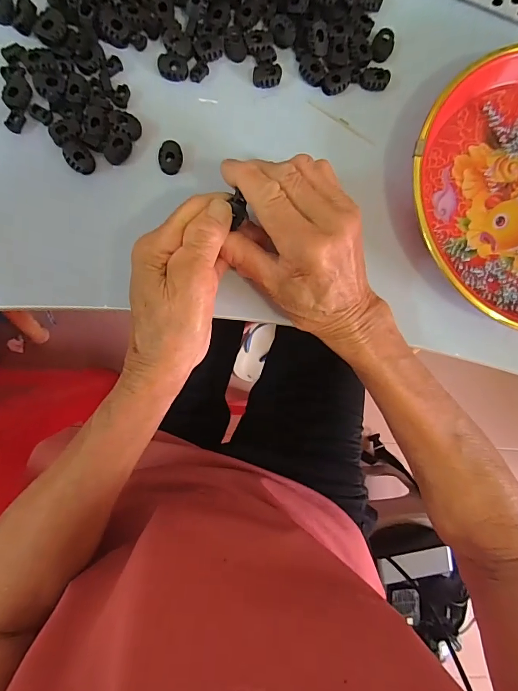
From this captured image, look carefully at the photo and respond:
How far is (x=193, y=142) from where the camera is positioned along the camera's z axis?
0.969 feet

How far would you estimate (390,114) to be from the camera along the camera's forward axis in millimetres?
312

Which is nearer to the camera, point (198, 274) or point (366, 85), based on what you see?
point (198, 274)

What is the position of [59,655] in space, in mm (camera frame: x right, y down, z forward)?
(-102, 159, 201)

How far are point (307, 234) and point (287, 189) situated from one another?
0.034 m

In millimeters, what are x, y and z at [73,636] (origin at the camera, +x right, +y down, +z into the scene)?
(-101, 158, 213)

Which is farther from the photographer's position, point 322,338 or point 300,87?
point 300,87

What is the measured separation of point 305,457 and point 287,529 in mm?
141

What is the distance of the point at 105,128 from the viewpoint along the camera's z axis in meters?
0.278

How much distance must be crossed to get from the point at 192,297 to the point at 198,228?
0.140 ft

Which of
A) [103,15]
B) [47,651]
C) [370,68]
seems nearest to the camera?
[47,651]

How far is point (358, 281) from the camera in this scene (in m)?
0.257

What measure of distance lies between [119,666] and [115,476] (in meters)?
0.104

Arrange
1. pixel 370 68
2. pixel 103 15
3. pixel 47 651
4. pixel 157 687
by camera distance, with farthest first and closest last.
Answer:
pixel 370 68
pixel 103 15
pixel 47 651
pixel 157 687

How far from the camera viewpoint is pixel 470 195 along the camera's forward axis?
313mm

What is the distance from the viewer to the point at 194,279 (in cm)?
22.1

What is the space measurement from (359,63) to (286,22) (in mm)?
63

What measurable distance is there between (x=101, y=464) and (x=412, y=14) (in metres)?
0.406

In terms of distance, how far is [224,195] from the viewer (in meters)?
0.244

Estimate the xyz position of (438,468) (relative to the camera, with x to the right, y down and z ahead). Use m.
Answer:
(0.128, 0.088, 0.280)

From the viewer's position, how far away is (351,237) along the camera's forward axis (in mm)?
228

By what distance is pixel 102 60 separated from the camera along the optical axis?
0.280m

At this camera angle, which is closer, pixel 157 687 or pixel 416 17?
pixel 157 687
